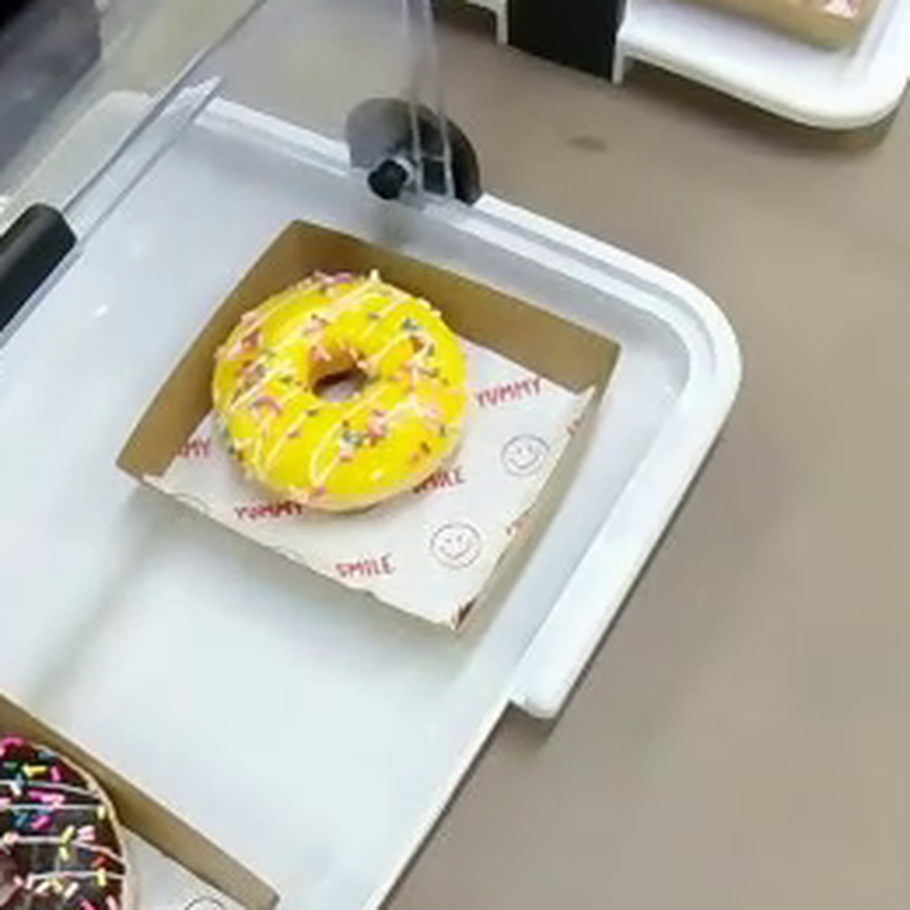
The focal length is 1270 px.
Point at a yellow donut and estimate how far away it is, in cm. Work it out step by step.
Pixel: (341, 449)
Edge pixels: (231, 447), (453, 336)
Apparent span = sqrt((453 - 231)**2 + (447 - 336)**2) = 248 px
Real span ~ 9.1 cm
Depth = focal length * real span / apparent span = 1270 * 9.1 / 248 = 46.6 cm
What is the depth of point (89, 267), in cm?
52.3
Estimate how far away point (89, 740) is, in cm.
44.0
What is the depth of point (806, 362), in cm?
46.8
